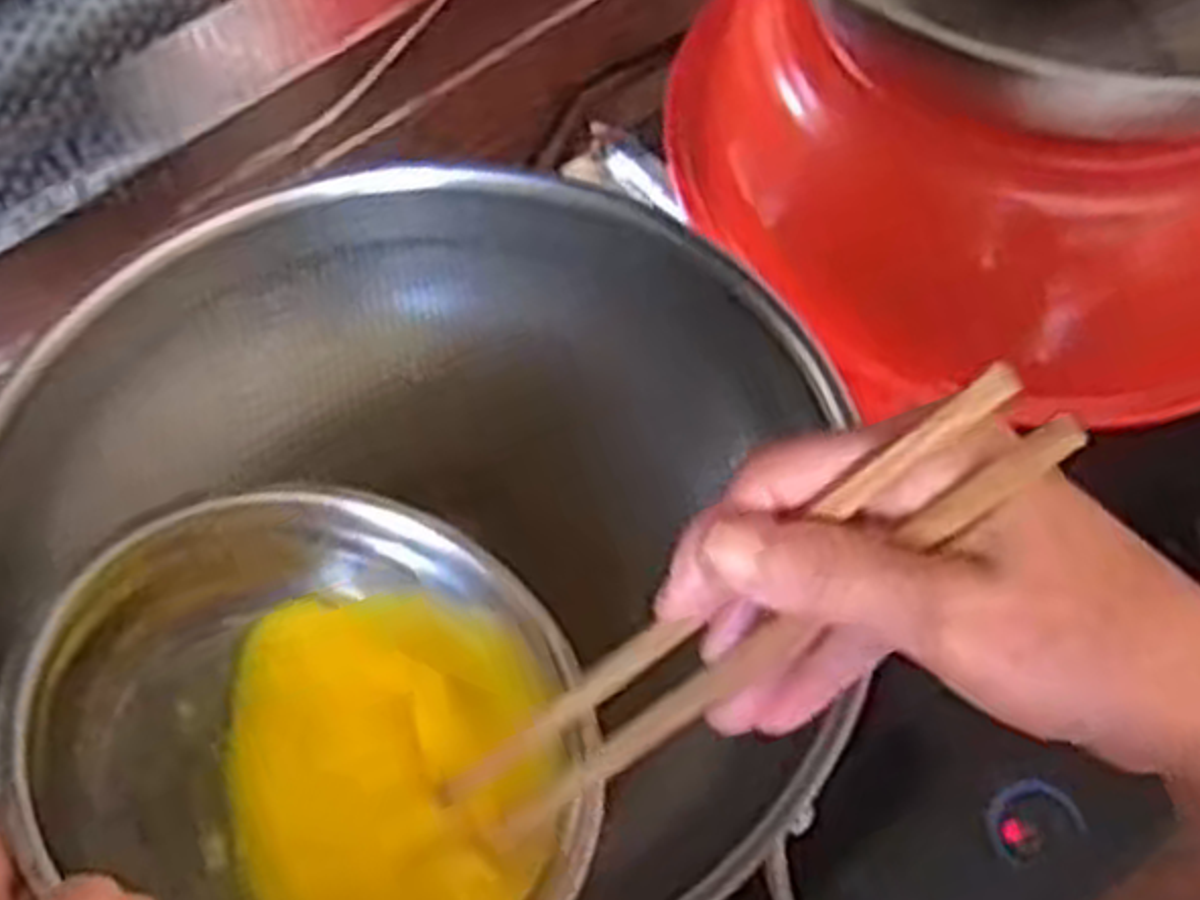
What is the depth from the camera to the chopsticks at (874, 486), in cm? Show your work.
Edges: (448, 800), (1020, 393)
Actual size across the line of sight ≈ 16.6 cm
Apparent size = √((1020 − 448)² + (800 − 393)²) = 702 px
Focal length ≈ 1500 px
Distance from the camera = focal length × actual size / apparent size = 1500 × 16.6 / 702 = 35.5 cm
